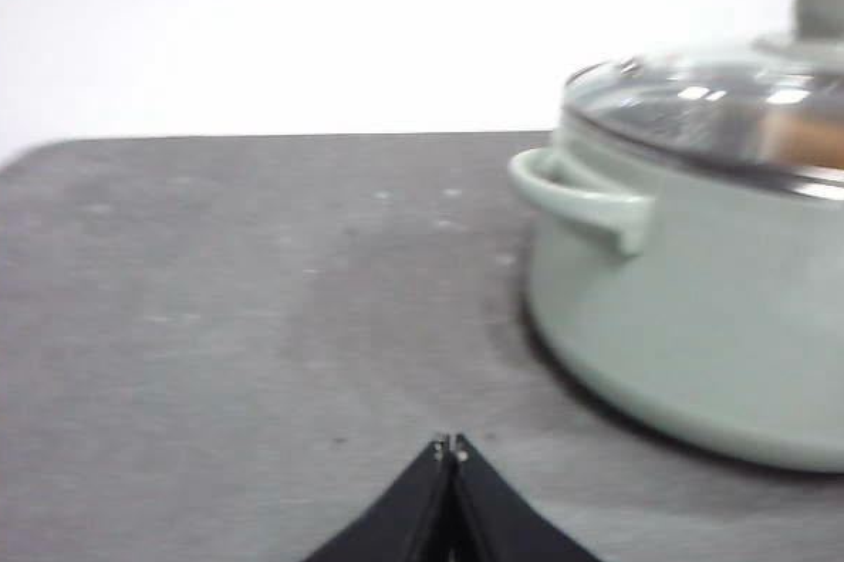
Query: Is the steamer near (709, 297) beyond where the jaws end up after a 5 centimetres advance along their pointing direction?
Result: Yep
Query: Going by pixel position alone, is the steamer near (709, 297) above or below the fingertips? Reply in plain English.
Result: The steamer near (709, 297) appears above the fingertips in the picture.
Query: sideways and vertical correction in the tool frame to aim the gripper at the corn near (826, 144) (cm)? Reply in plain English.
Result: To line the gripper up with the corn near (826, 144) in its own frame, it should move 18.8 centimetres right and 4.4 centimetres up.
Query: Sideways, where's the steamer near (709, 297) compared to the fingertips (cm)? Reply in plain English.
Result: The left/right gap between the gripper fingers and the steamer near (709, 297) measures 10.0 centimetres right.
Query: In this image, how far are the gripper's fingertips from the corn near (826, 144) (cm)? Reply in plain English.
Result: The Euclidean distance from the gripper fingertips to the corn near (826, 144) is 29.2 centimetres.
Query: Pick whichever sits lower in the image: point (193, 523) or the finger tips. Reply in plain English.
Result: In the image, point (193, 523) appears lower than the finger tips.
